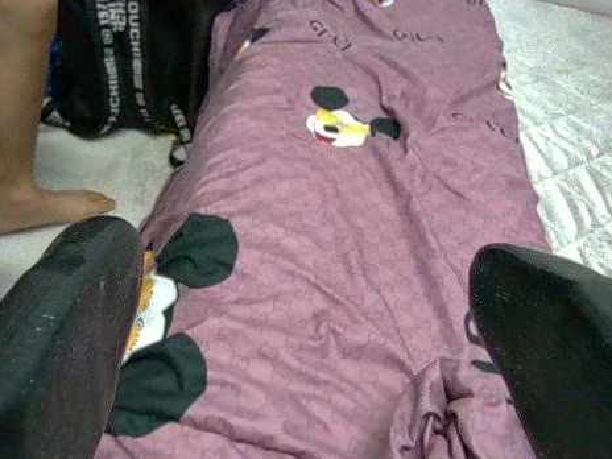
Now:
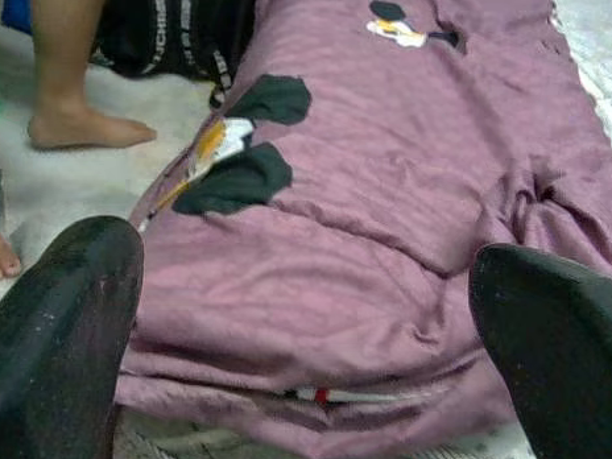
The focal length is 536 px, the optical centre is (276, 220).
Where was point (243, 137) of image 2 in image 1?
[164, 311]
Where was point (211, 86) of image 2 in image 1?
[171, 140]
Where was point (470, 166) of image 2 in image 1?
[399, 319]
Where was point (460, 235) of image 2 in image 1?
[383, 418]
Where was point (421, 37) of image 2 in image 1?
[363, 130]
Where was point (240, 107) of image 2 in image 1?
[167, 258]
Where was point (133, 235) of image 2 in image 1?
on the gripper
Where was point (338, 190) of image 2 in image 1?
[253, 392]
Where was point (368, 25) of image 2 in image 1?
[308, 122]
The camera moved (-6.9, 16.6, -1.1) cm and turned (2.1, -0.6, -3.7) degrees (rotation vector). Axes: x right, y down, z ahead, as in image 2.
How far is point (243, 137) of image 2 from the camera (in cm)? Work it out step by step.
Same point in image 1: (164, 311)
Lens distortion: small
Without the rotation = (164, 311) rotated by (-2.1, 0.6, 3.7) degrees = (163, 324)
Shift in y = 324 - 137 = 187 px
Pixels from centre = 324 - 220 = 104 px
Depth = (focal length * move down - pixels from centre * move ahead) / shift = (536 * 16.6 - 104 * (-1.1)) / 187 = (8897.6 - (-114.4)) / 187 = 9012 / 187 = 48.2 cm
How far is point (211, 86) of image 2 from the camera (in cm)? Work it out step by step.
Same point in image 1: (171, 140)
Lens distortion: small
Without the rotation = (171, 140) rotated by (-2.1, 0.6, 3.7) degrees = (182, 154)
Shift in y = 154 - 86 = 68 px
Pixels from centre = 154 - 220 = -66 px
Depth = (focal length * move down - pixels from centre * move ahead) / shift = (536 * 16.6 - (-66) * (-1.1)) / 68 = (8897.6 - 72.6) / 68 = 8825 / 68 = 129.8 cm
